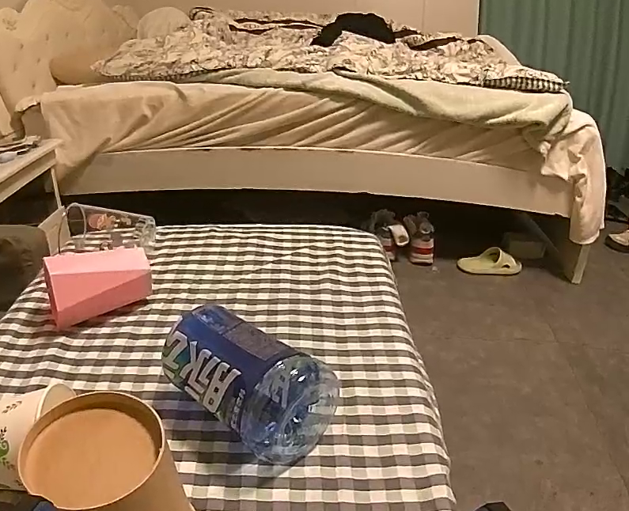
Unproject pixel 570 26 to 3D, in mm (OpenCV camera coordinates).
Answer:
(1655, -1568, 2611)

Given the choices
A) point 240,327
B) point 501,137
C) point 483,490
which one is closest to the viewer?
point 240,327

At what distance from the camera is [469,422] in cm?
101.0

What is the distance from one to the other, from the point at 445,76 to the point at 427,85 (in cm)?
8.6

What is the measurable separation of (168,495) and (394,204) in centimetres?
160.3

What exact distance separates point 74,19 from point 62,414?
7.322 ft

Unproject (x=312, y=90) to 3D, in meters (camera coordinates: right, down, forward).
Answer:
(0.003, -0.504, 1.428)

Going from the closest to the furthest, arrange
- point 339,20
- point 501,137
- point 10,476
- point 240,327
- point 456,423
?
point 10,476, point 240,327, point 456,423, point 501,137, point 339,20

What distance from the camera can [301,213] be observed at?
1.688 meters

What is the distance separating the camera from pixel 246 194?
65.47 inches

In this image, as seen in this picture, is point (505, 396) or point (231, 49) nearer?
point (505, 396)

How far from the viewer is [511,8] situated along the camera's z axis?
2598 millimetres

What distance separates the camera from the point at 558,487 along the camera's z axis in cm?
84.6

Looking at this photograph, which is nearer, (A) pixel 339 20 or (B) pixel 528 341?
(B) pixel 528 341

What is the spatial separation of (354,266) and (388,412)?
219 millimetres

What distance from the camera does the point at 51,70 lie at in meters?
1.640

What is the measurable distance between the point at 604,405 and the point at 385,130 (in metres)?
0.990

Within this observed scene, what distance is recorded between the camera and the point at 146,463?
197 mm

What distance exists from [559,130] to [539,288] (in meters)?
0.547

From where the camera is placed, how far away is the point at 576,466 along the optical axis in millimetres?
895

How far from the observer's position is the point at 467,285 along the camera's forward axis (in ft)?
5.076

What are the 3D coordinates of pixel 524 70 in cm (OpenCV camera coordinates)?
(68.5, -63.4, 142.7)

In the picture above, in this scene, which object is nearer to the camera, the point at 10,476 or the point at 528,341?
the point at 10,476
